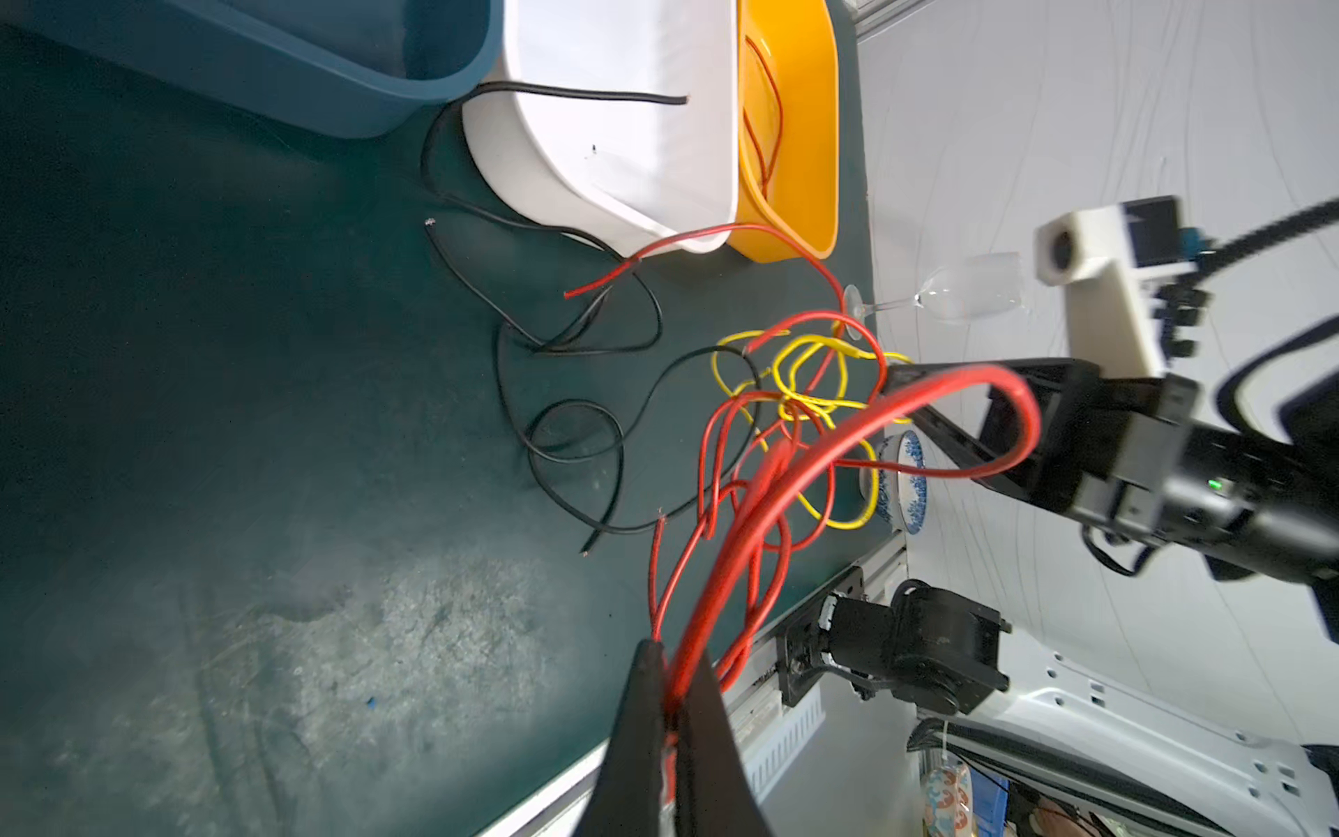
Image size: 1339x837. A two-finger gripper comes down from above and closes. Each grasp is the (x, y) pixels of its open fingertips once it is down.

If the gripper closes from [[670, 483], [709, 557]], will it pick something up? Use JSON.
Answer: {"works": true}

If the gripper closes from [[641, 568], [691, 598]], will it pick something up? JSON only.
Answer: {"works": false, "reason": "off_balance"}

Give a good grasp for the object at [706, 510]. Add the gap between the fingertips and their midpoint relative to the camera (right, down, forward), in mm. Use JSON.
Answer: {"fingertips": [[677, 465], [720, 513]], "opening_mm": 63, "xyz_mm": [29, 61, 344]}

